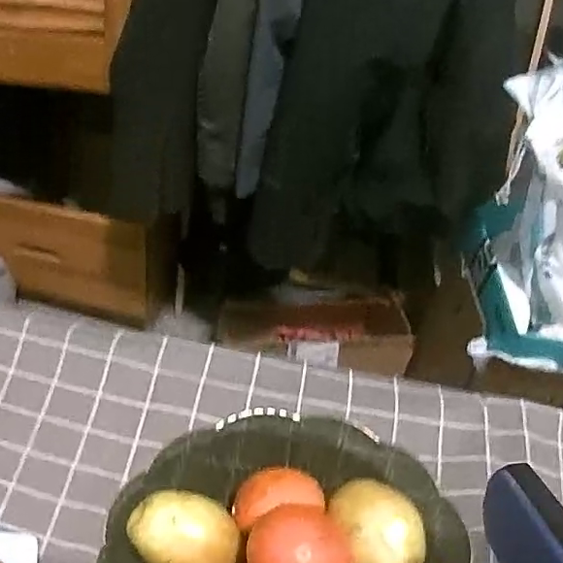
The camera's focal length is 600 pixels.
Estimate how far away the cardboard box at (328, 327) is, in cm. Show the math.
True size: about 30.1 cm
Opposite edges: (220, 310), (415, 341)
Apparent size = sqrt((415 - 220)^2 + (341 - 310)^2) = 197 px
Depth = focal length * true size / apparent size = 600 * 30.1 / 197 = 91.7 cm
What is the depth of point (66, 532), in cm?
39.2
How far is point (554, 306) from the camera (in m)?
0.663
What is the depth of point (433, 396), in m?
0.483
